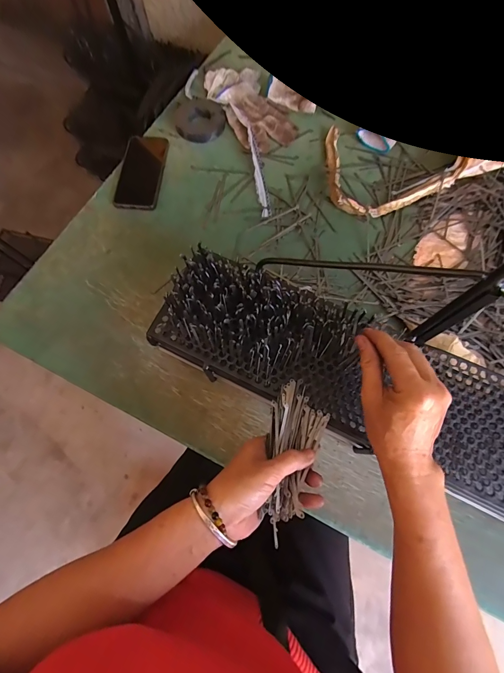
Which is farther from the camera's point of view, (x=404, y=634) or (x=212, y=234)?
(x=212, y=234)

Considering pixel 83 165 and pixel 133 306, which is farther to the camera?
pixel 83 165

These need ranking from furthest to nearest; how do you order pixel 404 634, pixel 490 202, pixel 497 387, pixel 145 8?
pixel 145 8
pixel 490 202
pixel 497 387
pixel 404 634

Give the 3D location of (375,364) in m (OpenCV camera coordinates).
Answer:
(0.115, 0.026, 0.299)

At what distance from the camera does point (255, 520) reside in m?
0.306

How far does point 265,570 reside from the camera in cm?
38.8

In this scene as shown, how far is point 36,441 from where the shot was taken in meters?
1.030

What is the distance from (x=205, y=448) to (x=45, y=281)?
0.373 m

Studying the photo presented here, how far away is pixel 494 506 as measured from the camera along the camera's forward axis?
0.411m

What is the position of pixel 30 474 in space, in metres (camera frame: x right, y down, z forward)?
(-0.695, 0.433, 1.007)

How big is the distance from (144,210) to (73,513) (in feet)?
3.022

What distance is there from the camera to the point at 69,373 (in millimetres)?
469

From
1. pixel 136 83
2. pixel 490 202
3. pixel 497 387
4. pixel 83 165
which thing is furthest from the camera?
pixel 83 165

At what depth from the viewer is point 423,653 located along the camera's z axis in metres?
0.248

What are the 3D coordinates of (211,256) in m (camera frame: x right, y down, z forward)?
(-0.050, -0.098, 0.394)

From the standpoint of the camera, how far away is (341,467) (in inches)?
16.77

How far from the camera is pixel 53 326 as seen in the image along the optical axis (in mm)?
487

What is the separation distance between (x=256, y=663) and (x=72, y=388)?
104.3 centimetres

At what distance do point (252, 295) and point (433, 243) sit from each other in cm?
36.9

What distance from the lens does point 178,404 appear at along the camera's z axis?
0.455 m

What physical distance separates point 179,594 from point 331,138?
0.741 metres

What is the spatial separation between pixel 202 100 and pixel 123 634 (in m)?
0.808

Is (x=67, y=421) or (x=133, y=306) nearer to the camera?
(x=133, y=306)
